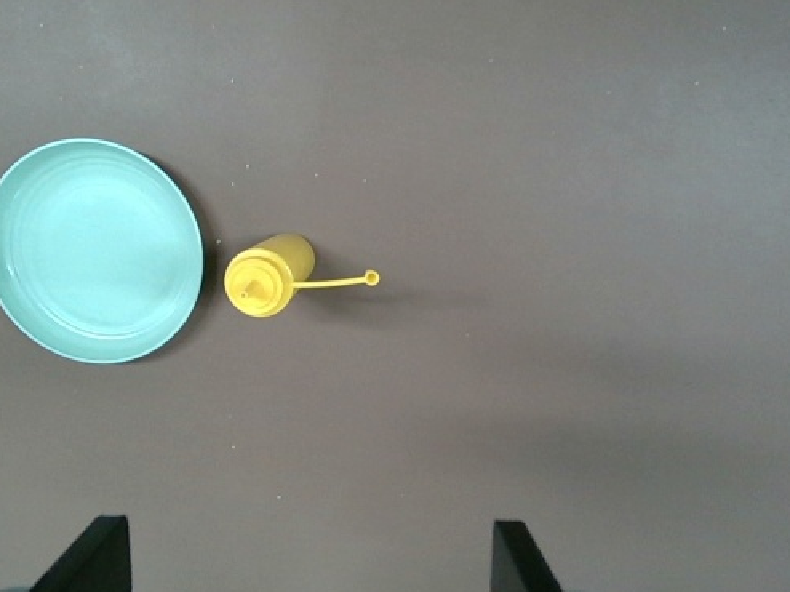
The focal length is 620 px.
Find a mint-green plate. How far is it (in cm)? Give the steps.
Location: (88, 234)
Opposite edges: (91, 140), (91, 362)
Apparent span = 362 - 140 = 222 px
True span ~ 19.8 cm
Depth = focal length * true span / apparent span = 620 * 19.8 / 222 = 55.3 cm
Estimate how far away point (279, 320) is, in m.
0.569
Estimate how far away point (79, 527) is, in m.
0.625
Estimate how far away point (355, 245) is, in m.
0.552
